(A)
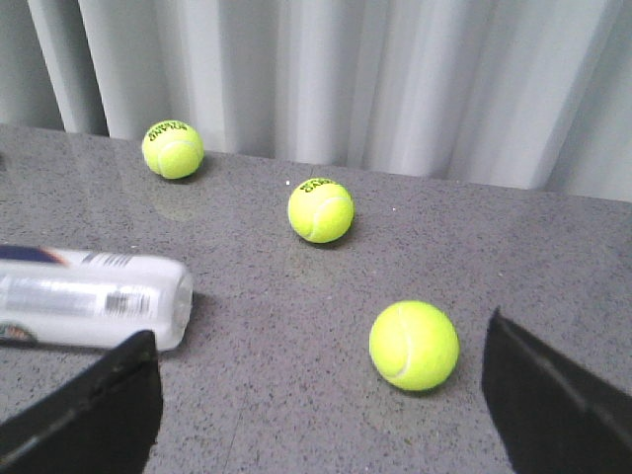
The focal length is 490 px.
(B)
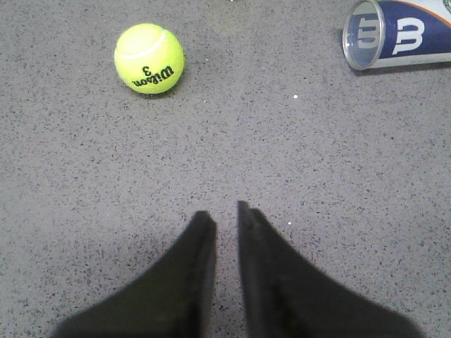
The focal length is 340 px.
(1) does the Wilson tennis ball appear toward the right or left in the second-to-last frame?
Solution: right
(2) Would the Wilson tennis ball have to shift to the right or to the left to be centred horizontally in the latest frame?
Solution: right
